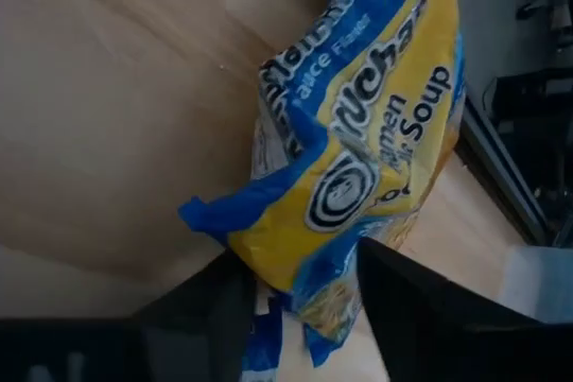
Input: What's the move from fingertips to the blue-and-yellow Maruchan packet at (350, 180), per gripper axis? I need it in centimetres. Roughly is fine. Digits only. Count right and up and forward as positive.
Output: 1, 3, -2
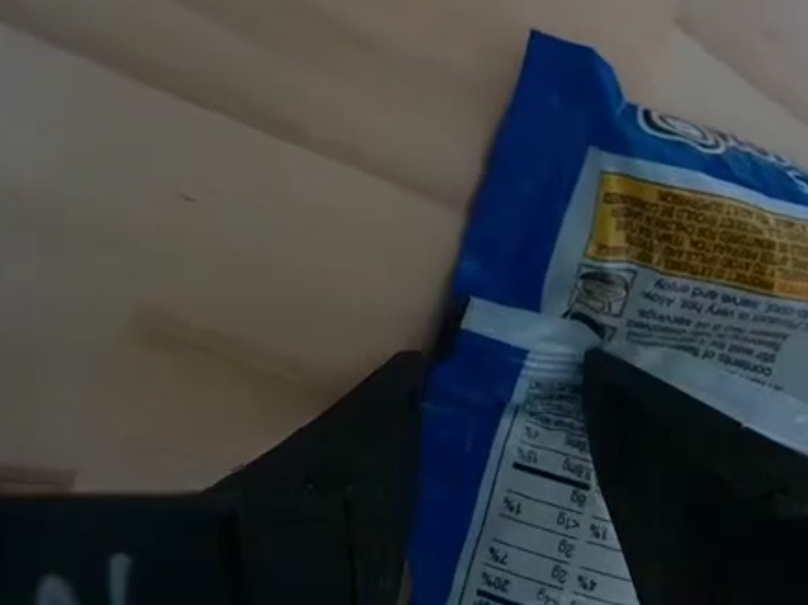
Input: What's the move from fingertips to the blue noodle packet at (730, 290), per gripper axis? I need it in centimetres. Roughly is fine. Digits only. Count right and up and forward as positive.
Output: 4, 2, 0
